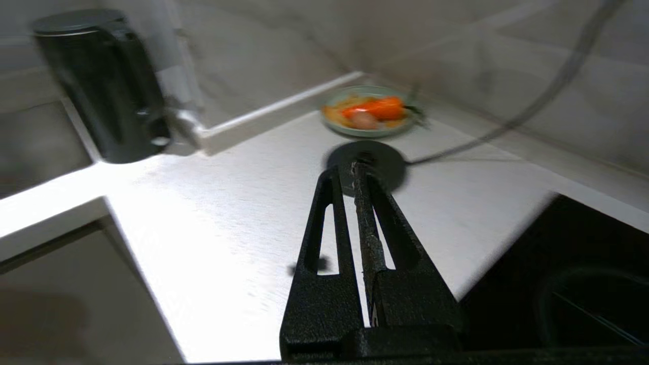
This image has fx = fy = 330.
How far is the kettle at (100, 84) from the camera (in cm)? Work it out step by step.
Real span: about 14.4 cm
Opposite edges: (70, 100), (150, 59)
Span in the image = sqrt((150 - 70)^2 + (100 - 59)^2) = 90 px
Distance = focal length * real span / span in the image = 330 * 14.4 / 90 = 52.8 cm
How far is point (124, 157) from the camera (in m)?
0.587
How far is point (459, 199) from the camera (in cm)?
49.8
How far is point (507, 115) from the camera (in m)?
0.605
